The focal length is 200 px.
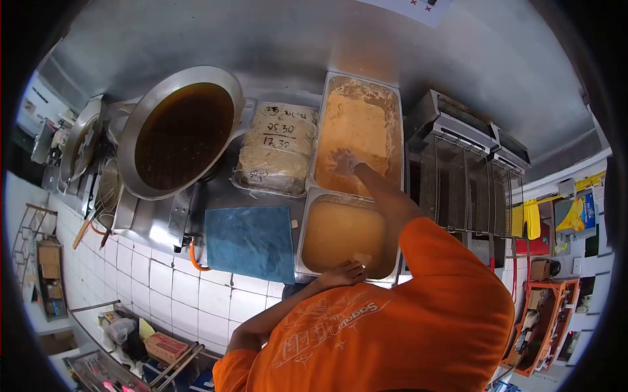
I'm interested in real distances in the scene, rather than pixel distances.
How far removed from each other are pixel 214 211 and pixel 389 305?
26.90 inches

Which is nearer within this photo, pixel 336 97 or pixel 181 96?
pixel 181 96

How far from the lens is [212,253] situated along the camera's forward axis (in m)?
0.680

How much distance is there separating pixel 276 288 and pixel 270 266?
890 millimetres

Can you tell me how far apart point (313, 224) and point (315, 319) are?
1.248 feet

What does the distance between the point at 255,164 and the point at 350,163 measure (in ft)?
1.099

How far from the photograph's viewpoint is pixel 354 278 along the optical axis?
1.717 ft

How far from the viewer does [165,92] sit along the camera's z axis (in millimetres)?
548

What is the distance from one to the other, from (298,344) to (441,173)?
2.892 feet

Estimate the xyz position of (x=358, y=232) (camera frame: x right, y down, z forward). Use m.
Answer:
(0.160, 0.116, 0.703)

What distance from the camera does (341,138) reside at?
2.662 feet

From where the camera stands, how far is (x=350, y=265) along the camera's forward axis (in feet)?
1.793

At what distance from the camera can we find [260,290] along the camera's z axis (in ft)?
4.727

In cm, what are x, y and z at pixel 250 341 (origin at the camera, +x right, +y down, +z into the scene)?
(-15.0, 33.4, 37.1)

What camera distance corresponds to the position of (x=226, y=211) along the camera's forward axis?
70.9cm

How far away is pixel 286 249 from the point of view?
2.312ft

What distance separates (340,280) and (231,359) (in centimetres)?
35.0

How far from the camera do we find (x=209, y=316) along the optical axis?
4.422 ft

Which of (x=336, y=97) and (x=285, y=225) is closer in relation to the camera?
(x=285, y=225)

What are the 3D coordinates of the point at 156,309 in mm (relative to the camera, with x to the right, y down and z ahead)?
(-1546, 1077, 1290)
